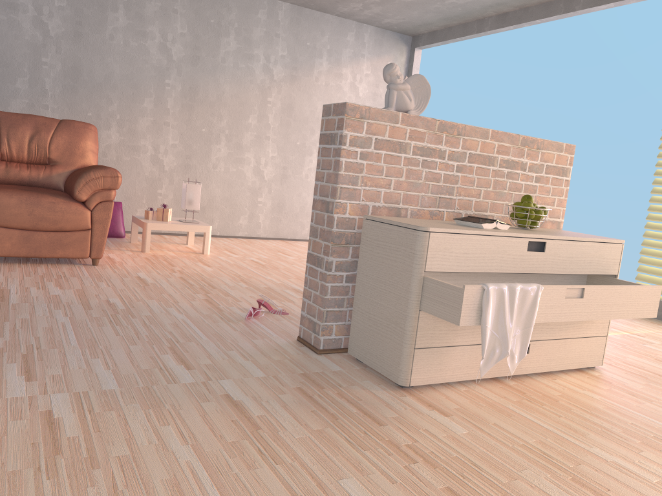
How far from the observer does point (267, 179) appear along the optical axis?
6118 millimetres

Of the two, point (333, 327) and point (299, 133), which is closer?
point (333, 327)

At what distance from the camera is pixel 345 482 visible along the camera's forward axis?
56.7 inches

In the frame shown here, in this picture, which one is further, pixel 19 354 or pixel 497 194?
pixel 497 194

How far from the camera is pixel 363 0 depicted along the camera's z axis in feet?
18.3

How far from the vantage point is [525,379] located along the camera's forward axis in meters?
2.41

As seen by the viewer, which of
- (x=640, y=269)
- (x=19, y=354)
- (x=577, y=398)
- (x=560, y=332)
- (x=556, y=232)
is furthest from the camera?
(x=640, y=269)

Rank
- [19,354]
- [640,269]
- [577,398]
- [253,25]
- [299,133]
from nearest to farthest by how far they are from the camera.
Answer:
[19,354] → [577,398] → [640,269] → [253,25] → [299,133]

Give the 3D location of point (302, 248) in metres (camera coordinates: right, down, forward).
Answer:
(-0.29, 0.00, 5.82)

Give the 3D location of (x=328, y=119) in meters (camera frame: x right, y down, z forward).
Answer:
(-0.01, -0.55, 2.44)

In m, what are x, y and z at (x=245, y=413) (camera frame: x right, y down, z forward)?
(-0.26, 0.51, 1.78)

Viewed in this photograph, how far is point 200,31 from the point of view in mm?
5533

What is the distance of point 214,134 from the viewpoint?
5.76 m

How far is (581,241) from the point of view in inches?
96.8

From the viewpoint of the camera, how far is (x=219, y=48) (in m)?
5.65

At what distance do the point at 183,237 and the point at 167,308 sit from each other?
2.85m

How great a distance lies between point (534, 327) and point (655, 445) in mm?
648

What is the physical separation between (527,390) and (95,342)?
1727 millimetres

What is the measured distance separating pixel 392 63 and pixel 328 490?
1.78 m

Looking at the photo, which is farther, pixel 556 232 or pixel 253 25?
pixel 253 25

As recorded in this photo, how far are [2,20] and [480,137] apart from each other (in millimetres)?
4221

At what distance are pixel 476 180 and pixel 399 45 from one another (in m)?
4.42

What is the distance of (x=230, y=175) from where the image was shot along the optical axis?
19.4 feet
